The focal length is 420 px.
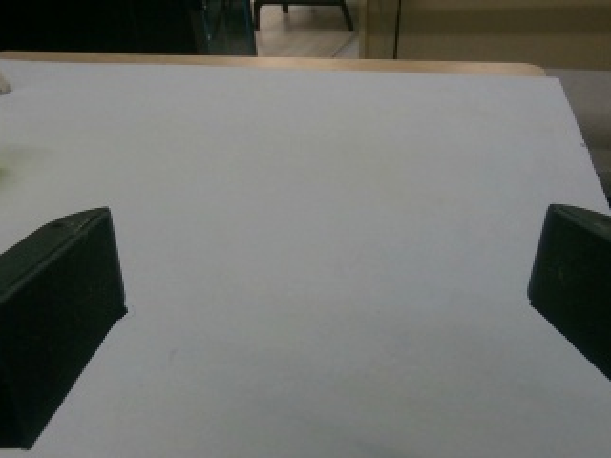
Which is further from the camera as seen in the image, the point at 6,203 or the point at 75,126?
the point at 75,126

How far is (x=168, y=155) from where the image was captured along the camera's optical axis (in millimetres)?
296

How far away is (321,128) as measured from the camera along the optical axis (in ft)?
1.01

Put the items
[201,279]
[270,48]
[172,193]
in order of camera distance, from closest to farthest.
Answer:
[201,279] → [172,193] → [270,48]

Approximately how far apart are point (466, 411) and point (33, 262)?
0.13 m

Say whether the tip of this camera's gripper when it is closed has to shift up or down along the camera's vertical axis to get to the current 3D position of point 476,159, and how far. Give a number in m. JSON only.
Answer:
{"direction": "up", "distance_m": 0.049}

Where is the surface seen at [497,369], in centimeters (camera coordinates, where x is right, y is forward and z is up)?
(6.8, 14.7, -5.0)

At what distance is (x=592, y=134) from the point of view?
1.62m

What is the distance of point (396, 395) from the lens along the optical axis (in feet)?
0.47

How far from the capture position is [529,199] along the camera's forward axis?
22.1cm

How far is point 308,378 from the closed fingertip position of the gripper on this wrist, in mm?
62

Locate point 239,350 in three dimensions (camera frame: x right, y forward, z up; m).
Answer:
(-0.026, 0.163, -0.048)

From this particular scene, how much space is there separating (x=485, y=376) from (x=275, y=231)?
0.12 metres

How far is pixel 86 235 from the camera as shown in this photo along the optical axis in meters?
0.08

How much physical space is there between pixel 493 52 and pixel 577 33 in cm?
22.7

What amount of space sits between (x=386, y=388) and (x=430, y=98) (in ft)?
0.84

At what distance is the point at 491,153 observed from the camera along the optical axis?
0.26 m

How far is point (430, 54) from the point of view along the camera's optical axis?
1421mm

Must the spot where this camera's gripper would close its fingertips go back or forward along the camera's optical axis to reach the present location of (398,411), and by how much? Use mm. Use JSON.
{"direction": "forward", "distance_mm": 26}

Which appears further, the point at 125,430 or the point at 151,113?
the point at 151,113

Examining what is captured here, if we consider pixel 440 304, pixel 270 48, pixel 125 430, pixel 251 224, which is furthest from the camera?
pixel 270 48

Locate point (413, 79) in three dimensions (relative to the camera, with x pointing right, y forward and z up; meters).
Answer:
(0.095, 0.369, 0.133)

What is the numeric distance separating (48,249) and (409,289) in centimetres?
14.4

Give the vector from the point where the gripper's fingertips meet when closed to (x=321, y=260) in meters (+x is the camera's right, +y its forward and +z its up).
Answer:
(0.002, 0.087, -0.009)

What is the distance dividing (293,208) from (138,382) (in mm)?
119

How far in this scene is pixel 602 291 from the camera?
7.2 cm

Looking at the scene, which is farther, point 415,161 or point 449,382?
point 415,161
